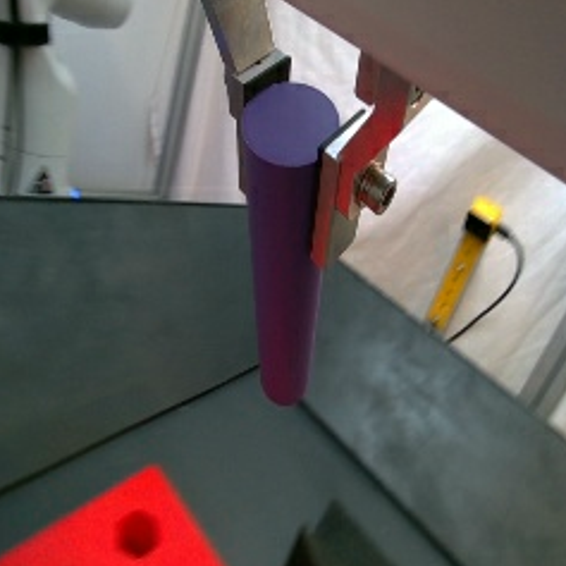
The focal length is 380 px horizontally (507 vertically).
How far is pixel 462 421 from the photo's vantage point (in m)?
0.562

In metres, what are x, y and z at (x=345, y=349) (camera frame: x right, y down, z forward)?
(0.104, 0.084, 0.633)

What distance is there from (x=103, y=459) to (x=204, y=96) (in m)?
0.782

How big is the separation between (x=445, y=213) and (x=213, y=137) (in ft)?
1.988

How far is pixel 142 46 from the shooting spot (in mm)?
943

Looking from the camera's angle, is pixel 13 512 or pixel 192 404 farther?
pixel 192 404

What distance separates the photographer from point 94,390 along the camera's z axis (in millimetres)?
408

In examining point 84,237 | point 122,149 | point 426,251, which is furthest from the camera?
point 122,149

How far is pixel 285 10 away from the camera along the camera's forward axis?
2.698 feet

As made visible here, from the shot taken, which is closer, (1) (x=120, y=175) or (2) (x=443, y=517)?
(2) (x=443, y=517)

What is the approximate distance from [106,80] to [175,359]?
670 millimetres

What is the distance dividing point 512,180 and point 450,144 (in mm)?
108

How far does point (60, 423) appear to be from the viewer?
37.6cm

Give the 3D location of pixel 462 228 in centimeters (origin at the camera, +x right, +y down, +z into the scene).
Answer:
(31.7, -7.3, 67.2)

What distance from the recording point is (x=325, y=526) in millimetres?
436

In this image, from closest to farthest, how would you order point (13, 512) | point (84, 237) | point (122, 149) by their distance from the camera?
1. point (13, 512)
2. point (84, 237)
3. point (122, 149)

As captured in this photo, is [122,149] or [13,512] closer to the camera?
[13,512]

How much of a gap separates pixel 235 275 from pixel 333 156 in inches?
20.28

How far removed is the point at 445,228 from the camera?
682mm

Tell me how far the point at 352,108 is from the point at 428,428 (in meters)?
0.486

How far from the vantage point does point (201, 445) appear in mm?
472

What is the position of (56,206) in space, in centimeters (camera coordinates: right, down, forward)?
(-25.1, -6.4, 40.3)

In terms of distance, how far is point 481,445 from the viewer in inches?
21.49
